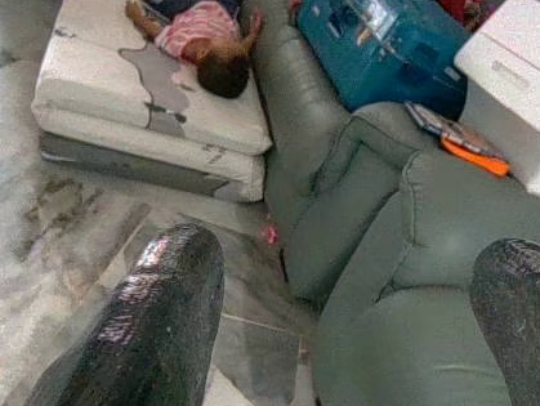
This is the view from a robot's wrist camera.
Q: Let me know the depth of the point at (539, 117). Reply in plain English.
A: 33 inches.
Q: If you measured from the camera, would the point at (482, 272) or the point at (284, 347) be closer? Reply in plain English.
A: The point at (482, 272).
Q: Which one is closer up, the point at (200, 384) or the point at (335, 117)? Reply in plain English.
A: It looks like the point at (200, 384) is nearer.
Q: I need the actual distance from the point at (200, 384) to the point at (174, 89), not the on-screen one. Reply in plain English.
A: Approximately 53 inches.
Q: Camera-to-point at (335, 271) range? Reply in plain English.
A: Approximately 42 inches.
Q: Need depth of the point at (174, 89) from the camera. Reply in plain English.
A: That's 54 inches.
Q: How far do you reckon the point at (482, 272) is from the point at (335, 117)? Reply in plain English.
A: It's about 41 inches.
